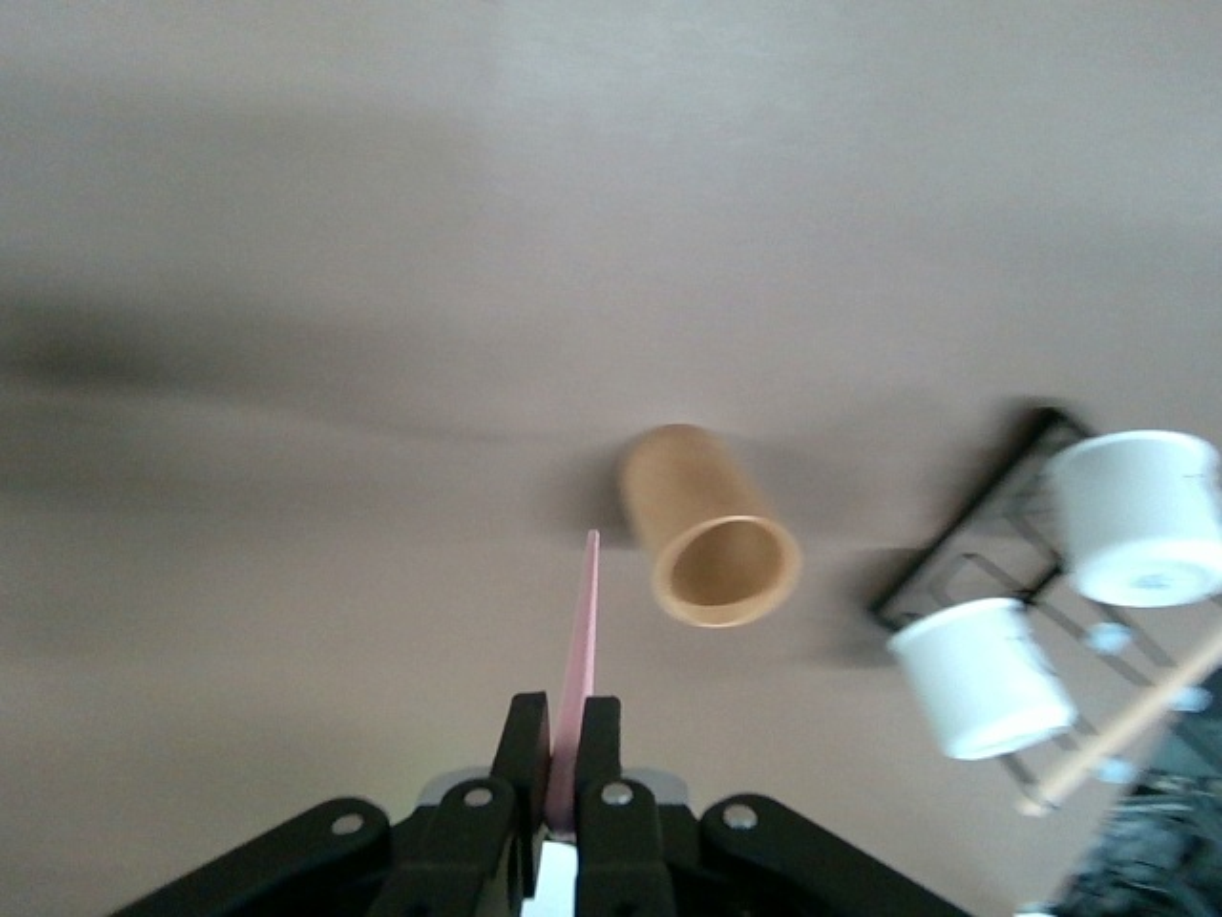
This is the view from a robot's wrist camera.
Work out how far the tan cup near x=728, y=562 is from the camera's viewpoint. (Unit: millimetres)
481 mm
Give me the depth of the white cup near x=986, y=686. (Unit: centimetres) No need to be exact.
49 cm
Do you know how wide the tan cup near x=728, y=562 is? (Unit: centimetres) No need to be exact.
8 cm
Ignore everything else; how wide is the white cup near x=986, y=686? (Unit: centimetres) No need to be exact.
9 cm
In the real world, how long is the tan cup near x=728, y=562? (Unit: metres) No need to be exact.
0.14 m
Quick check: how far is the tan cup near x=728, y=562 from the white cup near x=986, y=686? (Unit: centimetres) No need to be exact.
19 cm
